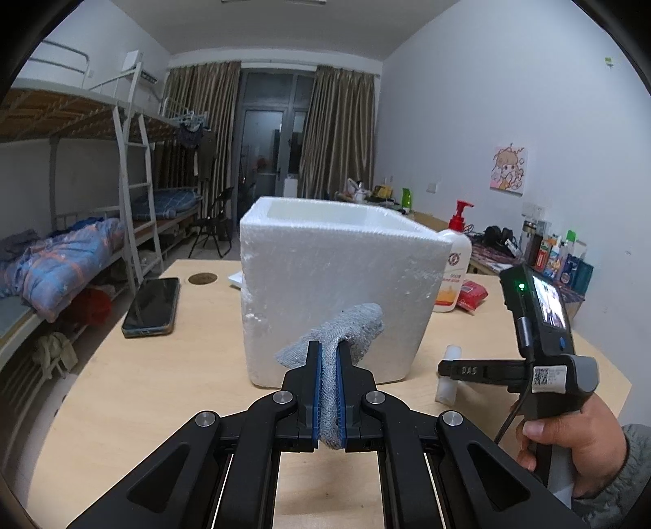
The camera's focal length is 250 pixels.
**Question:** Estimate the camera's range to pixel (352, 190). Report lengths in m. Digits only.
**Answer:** 2.90

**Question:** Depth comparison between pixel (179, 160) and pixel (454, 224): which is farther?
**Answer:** pixel (179, 160)

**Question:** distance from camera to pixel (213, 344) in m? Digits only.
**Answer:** 0.27

